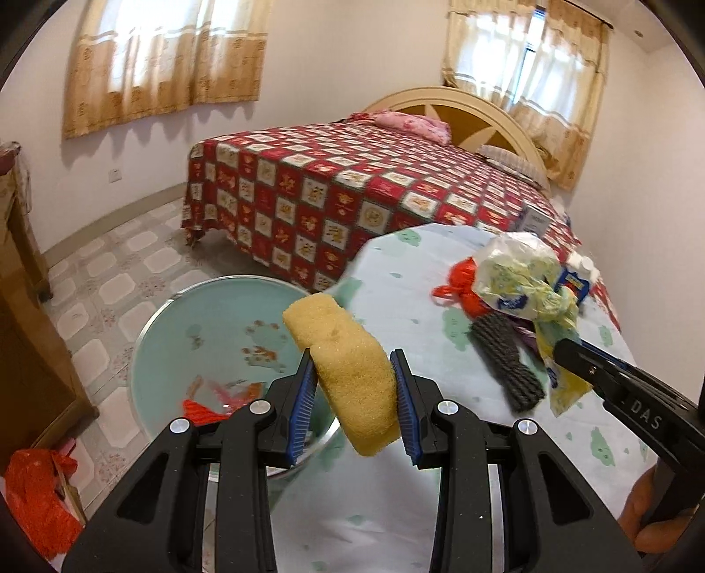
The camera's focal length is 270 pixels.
The yellow sponge at x=356, y=374 is approximately 30mm in width.
